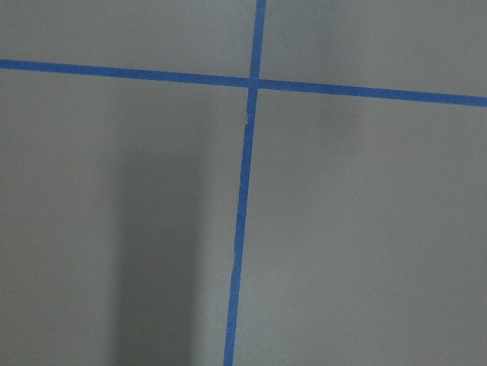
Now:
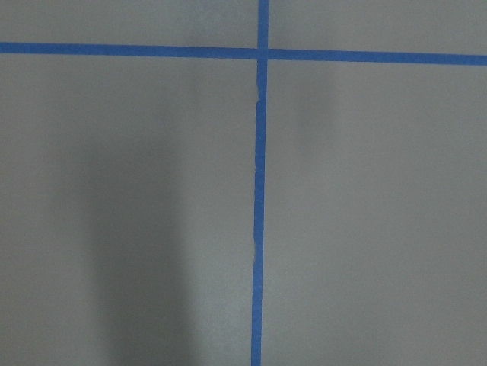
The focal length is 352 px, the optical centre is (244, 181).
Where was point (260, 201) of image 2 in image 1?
[242, 214]
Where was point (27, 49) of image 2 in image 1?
[53, 68]
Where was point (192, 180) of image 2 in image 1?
[183, 190]
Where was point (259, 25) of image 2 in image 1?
[252, 58]
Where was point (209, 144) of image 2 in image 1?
[201, 159]
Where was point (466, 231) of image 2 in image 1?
[436, 258]
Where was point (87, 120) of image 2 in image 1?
[96, 131]
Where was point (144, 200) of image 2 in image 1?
[139, 204]
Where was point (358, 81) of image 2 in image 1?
[339, 113]
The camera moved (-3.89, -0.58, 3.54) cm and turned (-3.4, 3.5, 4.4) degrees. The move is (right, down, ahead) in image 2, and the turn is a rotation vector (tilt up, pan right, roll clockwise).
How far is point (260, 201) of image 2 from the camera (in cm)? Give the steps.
In image 1: (242, 214)
Lens distortion: small
Corrected for the turn = (242, 214) rotated by (3.4, -3.5, -4.4) degrees = (222, 194)
Parallax in x = 222 − 260 = -38 px
Pixels from centre = 222 − 244 = -22 px
Depth = (focal length × move right − pixels from centre × move ahead) ÷ parallax = (352 × (-3.89) − (-22) × 3.54) ÷ (-38) = (-1369.28 − (-77.88)) ÷ (-38) = -1291.4 ÷ (-38) = 34.0 cm
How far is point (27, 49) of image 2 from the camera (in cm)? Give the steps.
In image 1: (53, 68)
Lens distortion: small
Corrected for the turn = (53, 68) rotated by (3.4, -3.5, -4.4) degrees = (10, 57)
Parallax in x = 10 − 27 = -17 px
Pixels from centre = 10 − 244 = -234 px
Depth = (focal length × move right − pixels from centre × move ahead) ÷ parallax = (352 × (-3.89) − (-234) × 3.54) ÷ (-17) = (-1369.28 − (-828.36)) ÷ (-17) = -540.92 ÷ (-17) = 31.8 cm
